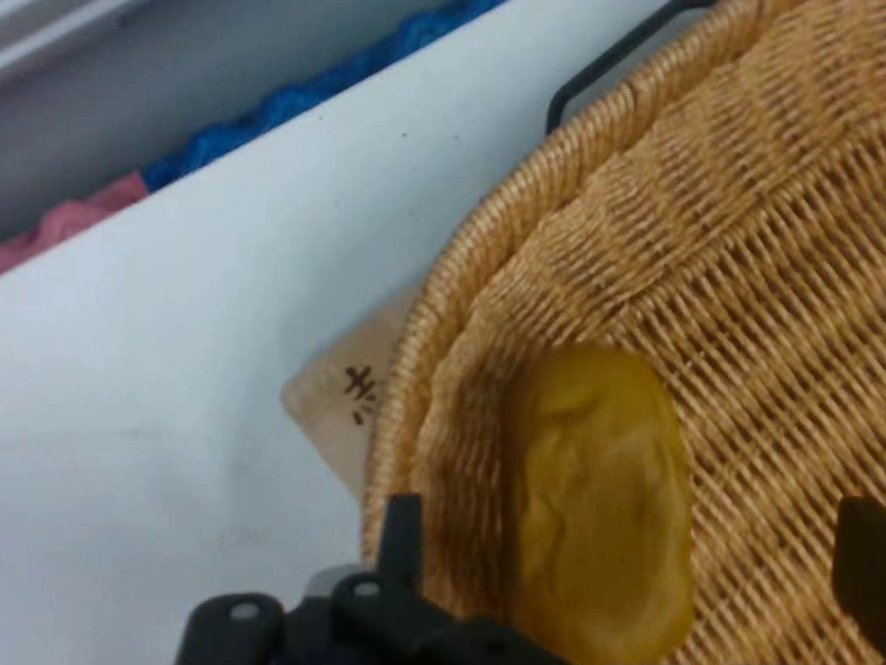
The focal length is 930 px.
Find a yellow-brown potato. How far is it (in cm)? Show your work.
Location: (599, 502)
Edge pixels: (508, 510), (688, 505)
Span in pixels = √((688 − 508)² + (510 − 505)²) = 180 px
True span ≈ 4.8 cm
Distance from the camera = focal length × true span ÷ span in pixels = 930 × 4.8 ÷ 180 = 24.8 cm
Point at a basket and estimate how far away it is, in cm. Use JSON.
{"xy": [806, 217], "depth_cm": 31.3}
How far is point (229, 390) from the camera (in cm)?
32.5
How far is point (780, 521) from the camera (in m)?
0.29
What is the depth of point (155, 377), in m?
0.33
